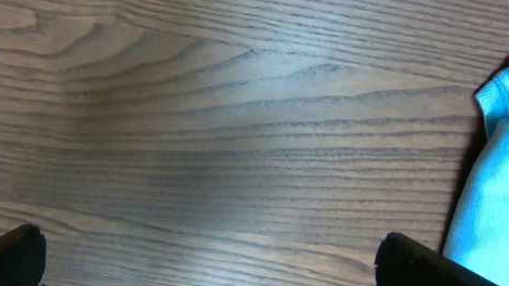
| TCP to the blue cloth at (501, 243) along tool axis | 89 millimetres |
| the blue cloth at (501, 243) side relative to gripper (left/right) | right |
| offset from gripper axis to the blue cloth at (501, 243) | right by 178 millimetres, down by 89 millimetres |
